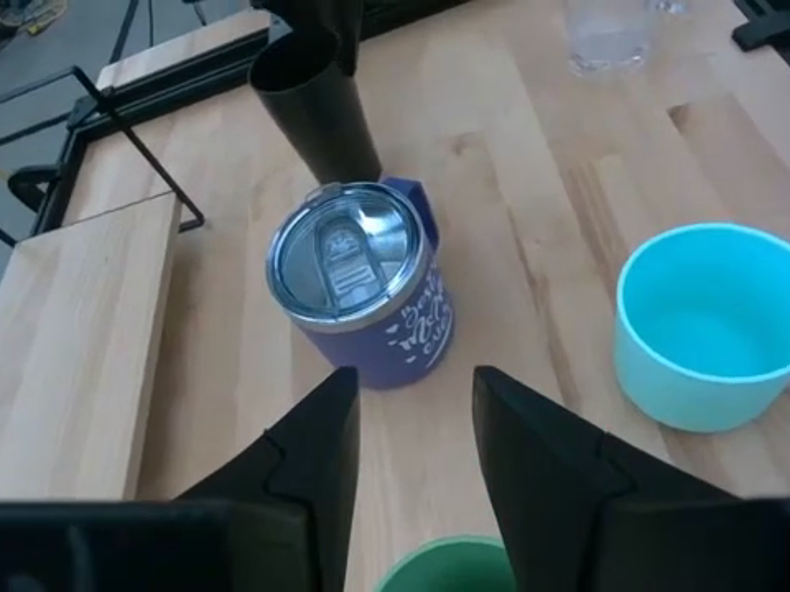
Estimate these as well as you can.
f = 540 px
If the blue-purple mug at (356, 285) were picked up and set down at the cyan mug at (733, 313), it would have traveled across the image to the right.
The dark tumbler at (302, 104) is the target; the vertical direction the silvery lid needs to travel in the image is up.
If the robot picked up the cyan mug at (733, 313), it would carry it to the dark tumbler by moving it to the left in the frame.
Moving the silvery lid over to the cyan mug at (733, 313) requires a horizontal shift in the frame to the right.
